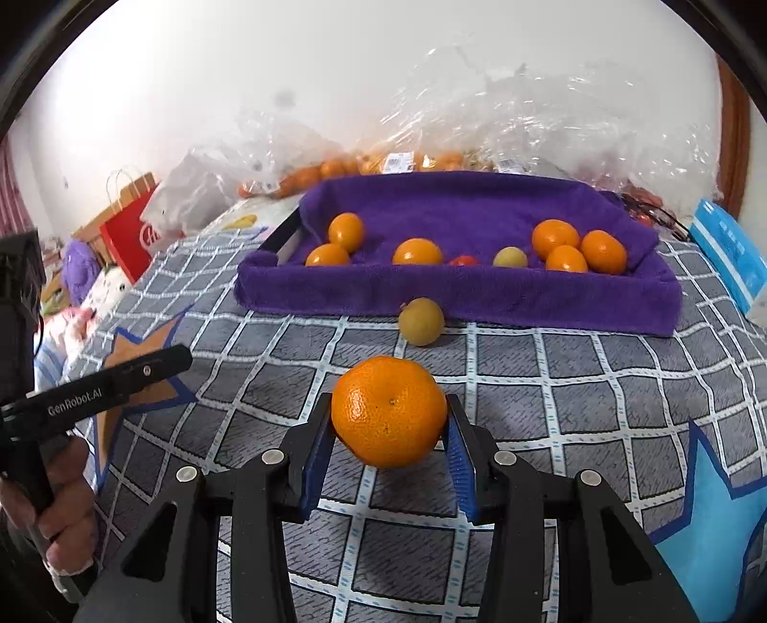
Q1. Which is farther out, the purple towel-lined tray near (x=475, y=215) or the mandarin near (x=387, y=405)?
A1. The purple towel-lined tray

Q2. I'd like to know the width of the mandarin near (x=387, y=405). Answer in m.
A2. Approximately 0.039 m

